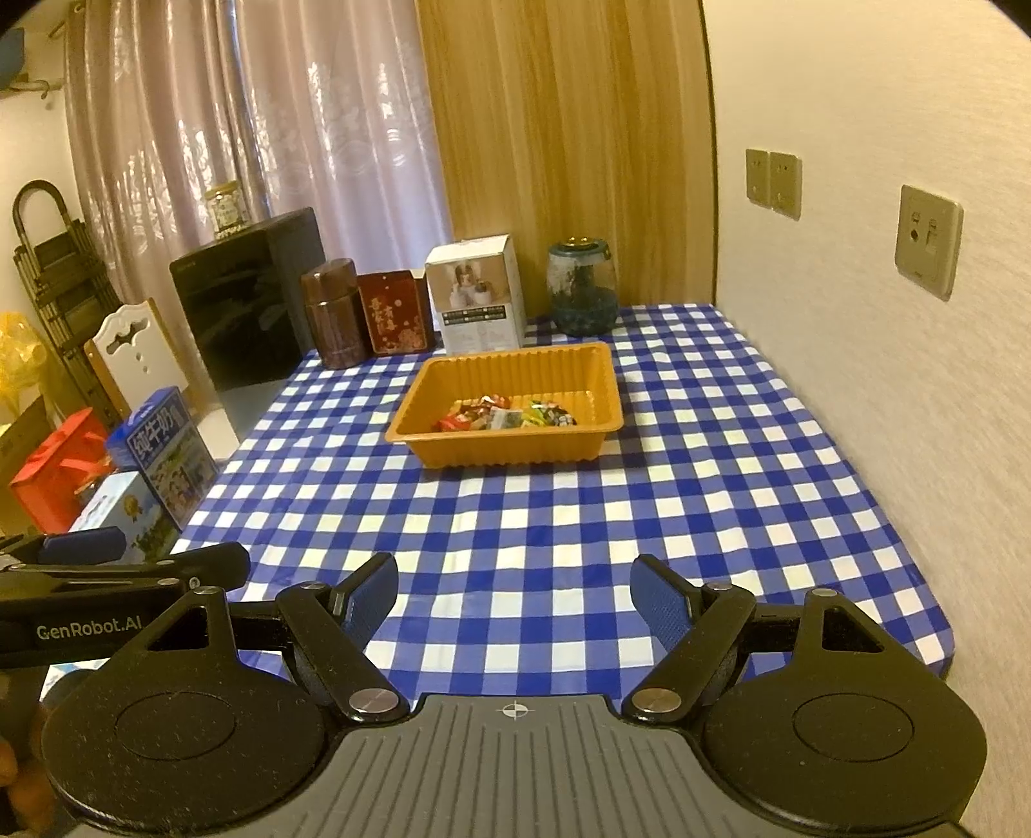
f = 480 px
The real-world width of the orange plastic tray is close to 10.9 in.
